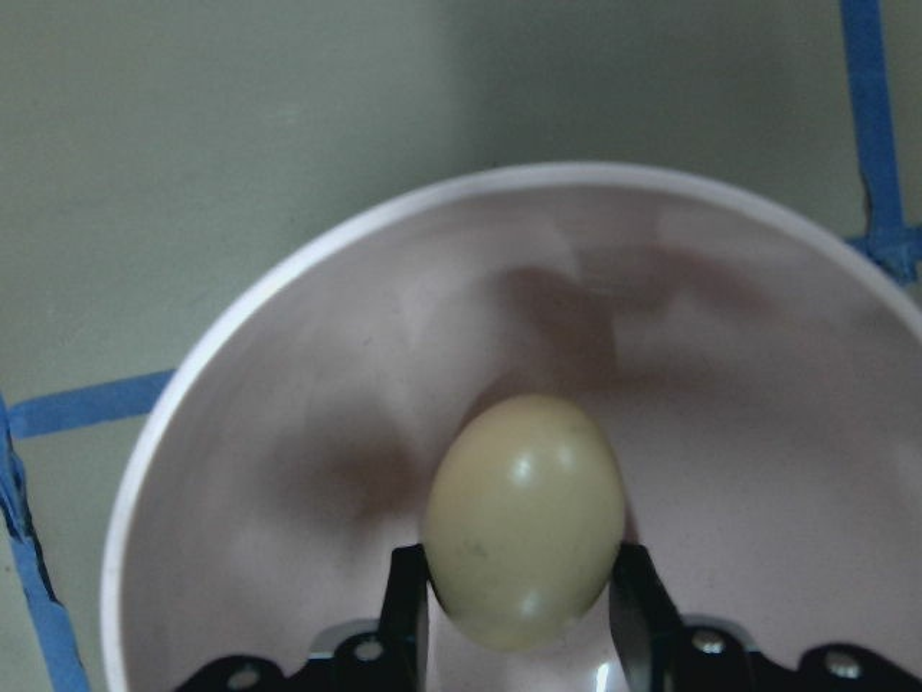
For a two-finger grasp, how wide is the egg at (523, 525)? No need to be exact. Reply in plain English.
It measures about 41 mm.

how far away is the egg at (523, 525) from the camera in this shot
No need to be exact. Reply in plain English.
I'd estimate 134 mm.

